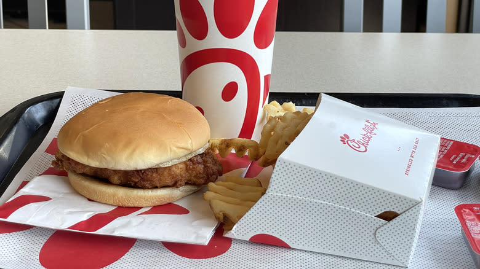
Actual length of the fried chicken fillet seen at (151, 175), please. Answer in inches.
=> 4.6
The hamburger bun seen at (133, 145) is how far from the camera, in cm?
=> 49.8
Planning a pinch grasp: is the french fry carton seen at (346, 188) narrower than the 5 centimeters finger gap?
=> no
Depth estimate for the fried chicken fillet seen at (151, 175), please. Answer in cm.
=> 51.0
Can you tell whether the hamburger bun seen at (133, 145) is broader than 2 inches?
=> yes
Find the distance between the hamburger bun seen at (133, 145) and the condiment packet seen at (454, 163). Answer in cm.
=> 24.3
